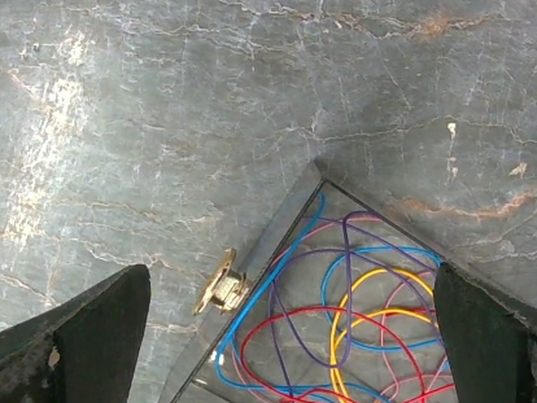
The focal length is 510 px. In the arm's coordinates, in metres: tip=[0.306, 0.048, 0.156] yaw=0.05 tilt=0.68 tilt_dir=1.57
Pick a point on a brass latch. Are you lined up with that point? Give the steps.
Brass latch: pixel (226, 289)
Going straight down, the gripper lands at: (280, 196)
Gap right in the image ≈ -0.029 m
Gap up in the image ≈ -0.043 m
Image right, in the arm's axes = (cos(yaw), sin(yaw)) = (cos(0.05), sin(0.05)) = (0.999, 0.050)
Image up, in the arm's axes = (-sin(yaw), cos(yaw)) = (-0.050, 0.999)
Move = gap right × image right + gap up × image up = -0.029 × (0.999, 0.050) + (-0.043) × (-0.050, 0.999) = (-0.027, -0.044) m
Target = tip + move = (0.306, 0.048) + (-0.027, -0.044) = (0.279, 0.004) m
Length of the move = √((-0.027)² + (-0.044)²) = 0.052 m
Lined up (within 0.02 m)? 0.052 ≥ 0.02, so no
